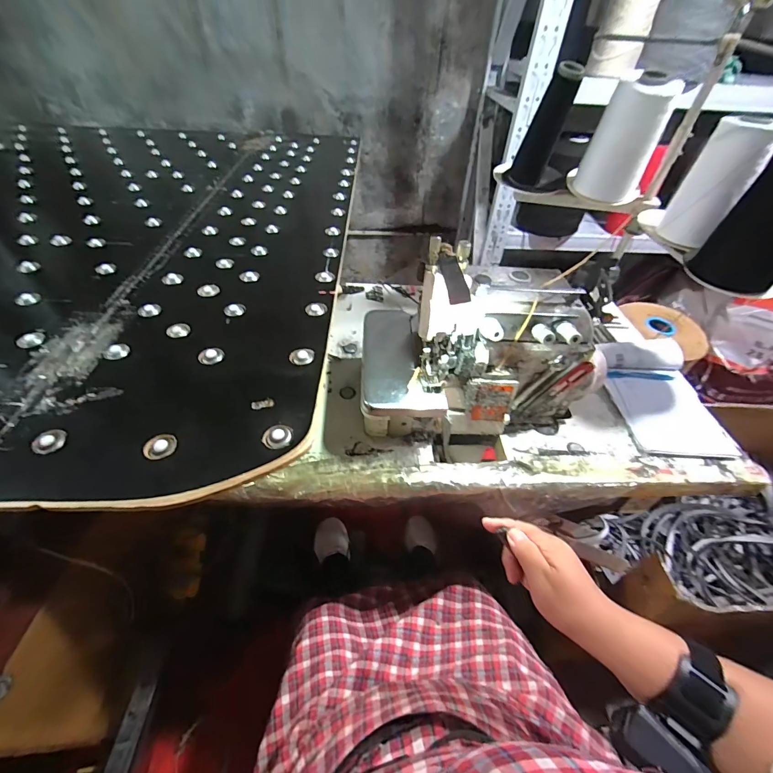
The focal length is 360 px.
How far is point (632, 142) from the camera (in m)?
0.538
